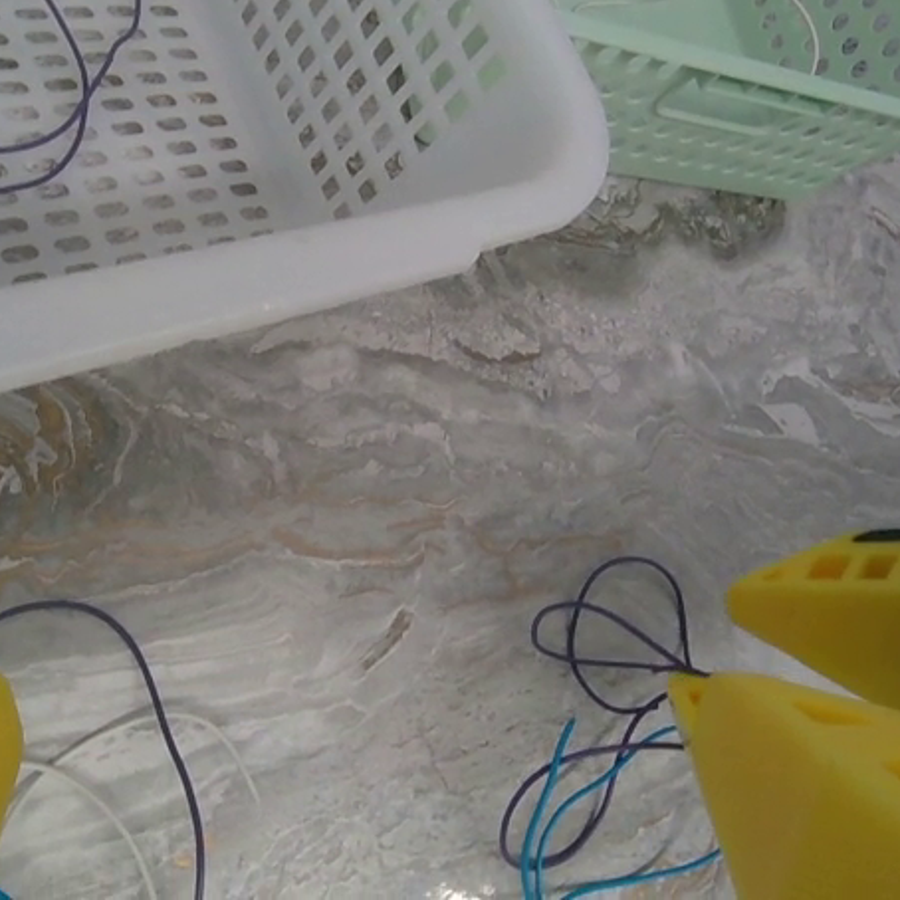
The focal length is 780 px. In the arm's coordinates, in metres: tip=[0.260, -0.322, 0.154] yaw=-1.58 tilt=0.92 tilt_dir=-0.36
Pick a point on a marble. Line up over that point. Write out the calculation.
Marble: pixel (328, 512)
Going straight down, the gripper lands at: (144, 736)
Error right in the picture ≈ 0.051 m
Error up in the picture ≈ 0.067 m
Picture right, in the arm's axes = (cos(yaw), sin(yaw)) = (cos(-1.58), sin(-1.58)) = (-0.009, -1.000)
Picture up, in the arm's axes = (-sin(yaw), cos(yaw)) = (1.000, -0.009)
Move = error right × picture right + error up × picture up = 0.051 × (-0.009, -1.000) + 0.067 × (1.000, -0.009) = (0.067, -0.052) m
Goal = tip + move = (0.260, -0.322) + (0.067, -0.052) = (0.327, -0.374) m
Length of the move = √(0.067² + (-0.052)²) = 0.085 m
Already lined up (within 0.02 m)? 0.085 ≥ 0.02, so no
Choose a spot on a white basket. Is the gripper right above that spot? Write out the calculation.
White basket: pixel (377, 115)
Going straight down, the gripper lands at: (144, 736)
Error right in the picture ≈ 0.043 m
Error up in the picture ≈ 0.180 m
Picture right, in the arm's axes = (cos(yaw), sin(yaw)) = (cos(-1.58), sin(-1.58)) = (-0.009, -1.000)
Picture up, in the arm's axes = (-sin(yaw), cos(yaw)) = (1.000, -0.009)
Move = error right × picture right + error up × picture up = 0.043 × (-0.009, -1.000) + 0.180 × (1.000, -0.009) = (0.180, -0.045) m
Goal = tip + move = (0.260, -0.322) + (0.180, -0.045) = (0.440, -0.367) m
Length of the move = √(0.180² + (-0.045)²) = 0.186 m
Lined up (within 0.02 m)? 0.186 ≥ 0.02, so no
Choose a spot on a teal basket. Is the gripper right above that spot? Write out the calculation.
Teal basket: pixel (716, 102)
Going straight down, the gripper lands at: (144, 736)
Error right in the picture ≈ 0.187 m
Error up in the picture ≈ 0.234 m
Picture right, in the arm's axes = (cos(yaw), sin(yaw)) = (cos(-1.58), sin(-1.58)) = (-0.009, -1.000)
Picture up, in the arm's axes = (-sin(yaw), cos(yaw)) = (1.000, -0.009)
Move = error right × picture right + error up × picture up = 0.187 × (-0.009, -1.000) + 0.234 × (1.000, -0.009) = (0.232, -0.189) m
Goal = tip + move = (0.260, -0.322) + (0.232, -0.189) = (0.492, -0.511) m
Length of the move = √(0.232² + (-0.189)²) = 0.299 m
Lined up (within 0.02 m)? 0.299 ≥ 0.02, so no
